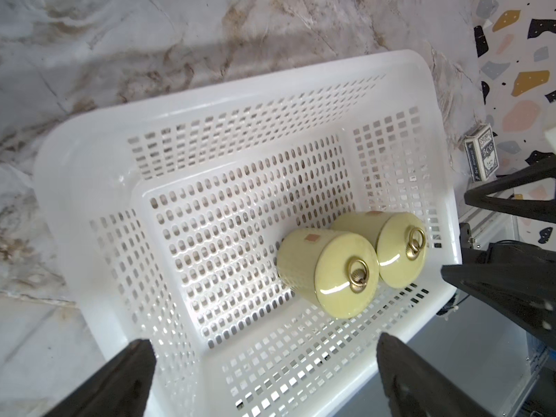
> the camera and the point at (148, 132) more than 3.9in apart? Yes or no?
yes
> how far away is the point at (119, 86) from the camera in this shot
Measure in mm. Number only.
215
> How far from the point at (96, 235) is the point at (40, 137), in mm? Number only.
129
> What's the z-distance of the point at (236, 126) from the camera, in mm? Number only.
187
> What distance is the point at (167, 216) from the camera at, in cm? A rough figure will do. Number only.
23
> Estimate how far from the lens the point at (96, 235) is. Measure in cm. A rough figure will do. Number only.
13
